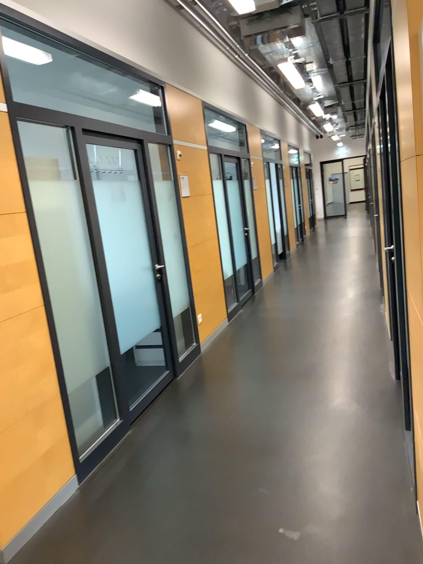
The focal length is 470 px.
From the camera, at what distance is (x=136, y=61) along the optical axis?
12.4 feet

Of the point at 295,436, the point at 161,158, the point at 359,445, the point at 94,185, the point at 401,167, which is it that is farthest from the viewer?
the point at 161,158

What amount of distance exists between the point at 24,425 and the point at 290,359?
8.35 ft

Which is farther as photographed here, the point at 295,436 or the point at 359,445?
the point at 295,436

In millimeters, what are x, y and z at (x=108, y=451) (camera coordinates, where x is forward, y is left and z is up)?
(2979, 651, -1115)

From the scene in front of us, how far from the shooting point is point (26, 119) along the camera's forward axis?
8.34 feet

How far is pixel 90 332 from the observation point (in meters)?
3.07

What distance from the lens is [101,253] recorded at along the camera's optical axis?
10.2ft

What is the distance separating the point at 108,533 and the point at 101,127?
2440 millimetres

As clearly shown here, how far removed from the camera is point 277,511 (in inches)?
89.3

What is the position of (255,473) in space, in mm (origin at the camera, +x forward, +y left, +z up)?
(2580, -248, -1087)

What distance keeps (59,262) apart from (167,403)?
1.49 meters

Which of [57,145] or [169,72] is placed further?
[169,72]

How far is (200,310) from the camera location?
4.82 meters

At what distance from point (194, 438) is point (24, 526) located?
3.64 ft

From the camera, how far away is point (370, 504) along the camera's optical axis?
7.32ft

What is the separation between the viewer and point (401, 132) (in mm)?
1840

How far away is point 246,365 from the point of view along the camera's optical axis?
422 cm

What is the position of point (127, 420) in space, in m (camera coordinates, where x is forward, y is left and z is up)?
(3.32, 0.58, -1.02)

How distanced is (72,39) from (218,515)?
2.87 m

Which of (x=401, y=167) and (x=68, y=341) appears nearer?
(x=401, y=167)

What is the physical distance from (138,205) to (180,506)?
7.46ft

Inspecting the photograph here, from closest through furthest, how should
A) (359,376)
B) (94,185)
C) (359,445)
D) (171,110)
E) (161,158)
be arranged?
(359,445), (94,185), (359,376), (161,158), (171,110)
